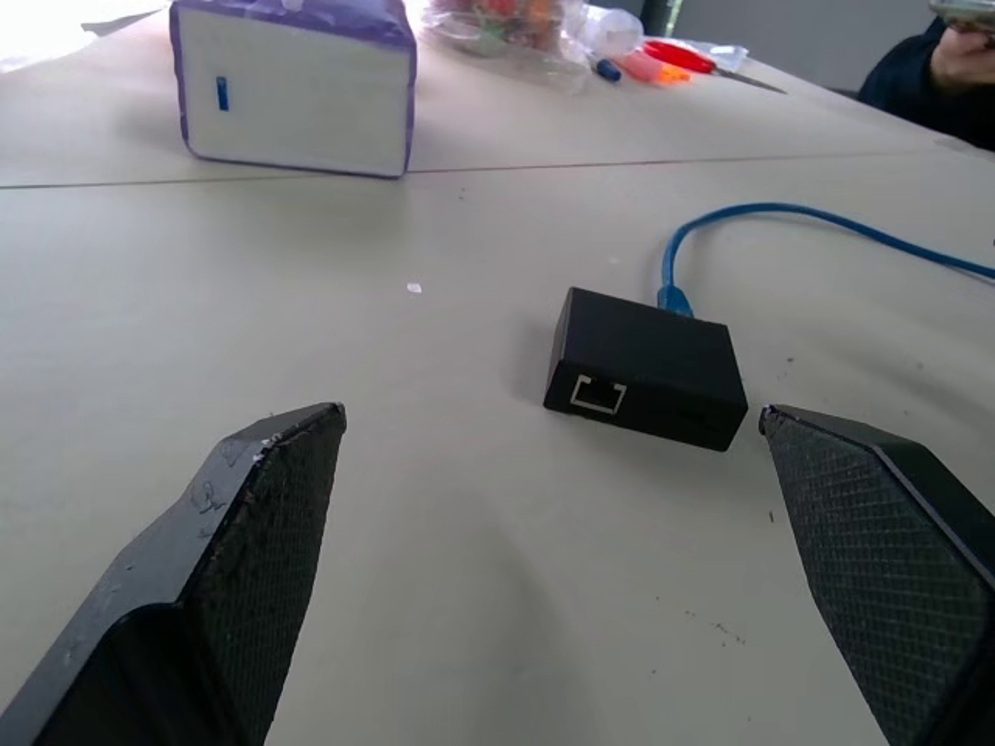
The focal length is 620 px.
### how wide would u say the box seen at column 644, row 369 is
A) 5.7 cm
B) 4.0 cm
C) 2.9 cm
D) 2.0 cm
A

